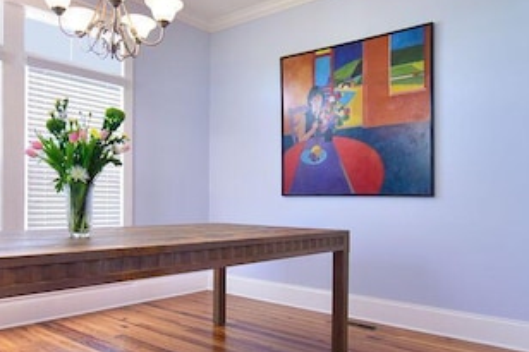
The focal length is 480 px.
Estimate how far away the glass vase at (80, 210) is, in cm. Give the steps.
Edge pixels: (80, 183), (80, 237)
Actual size ≈ 22.7 cm
Size in pixels = 237 − 183 = 54 px
Depth = focal length × actual size / size in pixels = 480 × 22.7 / 54 = 201.8 cm
